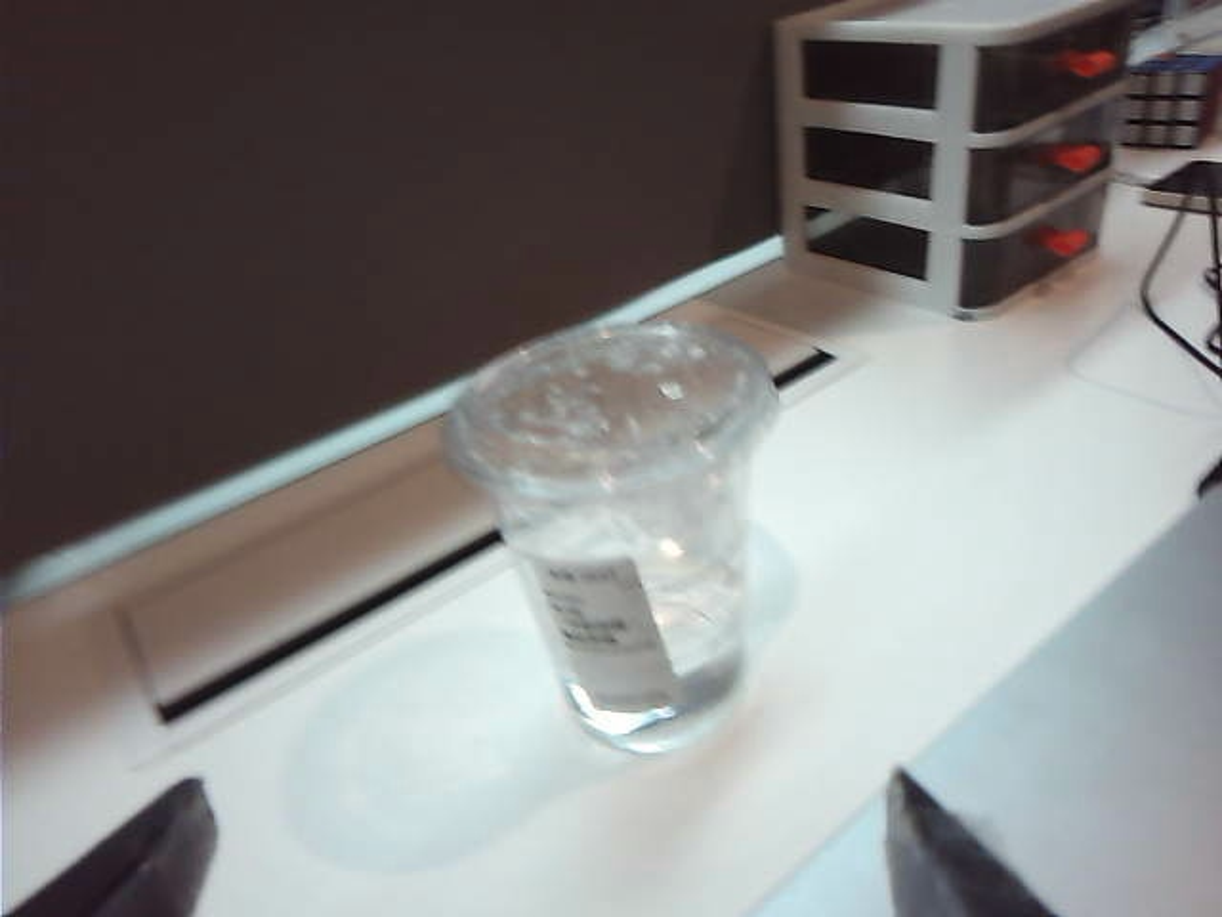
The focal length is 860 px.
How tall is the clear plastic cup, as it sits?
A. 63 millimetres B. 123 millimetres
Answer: B
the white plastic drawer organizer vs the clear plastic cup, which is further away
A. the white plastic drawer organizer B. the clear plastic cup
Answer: A
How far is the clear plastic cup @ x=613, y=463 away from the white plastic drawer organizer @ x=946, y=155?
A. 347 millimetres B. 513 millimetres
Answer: A
